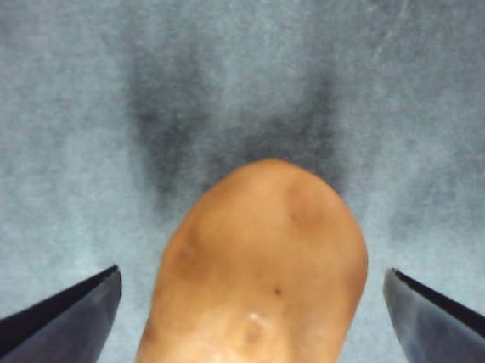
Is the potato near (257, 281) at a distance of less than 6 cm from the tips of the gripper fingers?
Yes

